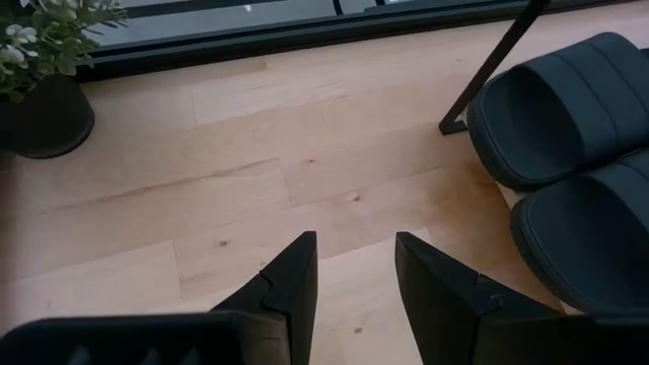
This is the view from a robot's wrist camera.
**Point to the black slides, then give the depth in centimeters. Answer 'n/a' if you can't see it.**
(568, 152), 23 centimeters

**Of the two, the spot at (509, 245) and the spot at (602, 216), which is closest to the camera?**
The spot at (602, 216)

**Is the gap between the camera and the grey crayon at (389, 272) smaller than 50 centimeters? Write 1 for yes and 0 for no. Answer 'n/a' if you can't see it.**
n/a

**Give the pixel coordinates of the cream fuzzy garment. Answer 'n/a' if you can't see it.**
n/a

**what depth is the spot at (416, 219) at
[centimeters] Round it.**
About 28 centimeters

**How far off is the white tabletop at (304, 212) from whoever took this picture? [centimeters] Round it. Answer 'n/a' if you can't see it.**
n/a

